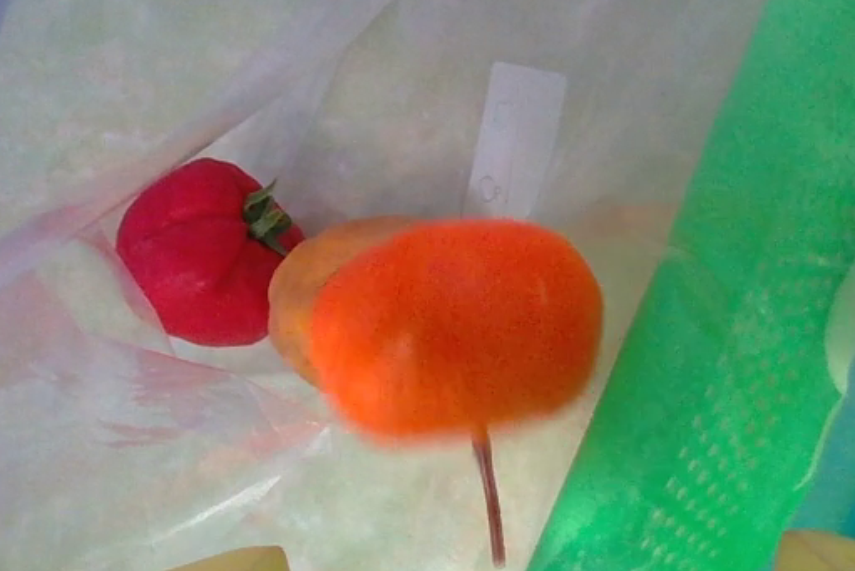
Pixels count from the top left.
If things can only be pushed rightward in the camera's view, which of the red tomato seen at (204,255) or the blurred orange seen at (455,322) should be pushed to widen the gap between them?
The blurred orange

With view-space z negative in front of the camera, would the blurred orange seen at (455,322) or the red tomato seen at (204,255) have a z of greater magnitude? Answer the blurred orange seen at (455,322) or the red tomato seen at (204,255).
The red tomato

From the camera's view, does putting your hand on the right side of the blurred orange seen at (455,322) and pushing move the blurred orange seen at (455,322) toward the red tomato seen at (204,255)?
Yes

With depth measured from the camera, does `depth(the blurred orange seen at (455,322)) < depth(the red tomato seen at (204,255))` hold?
Yes

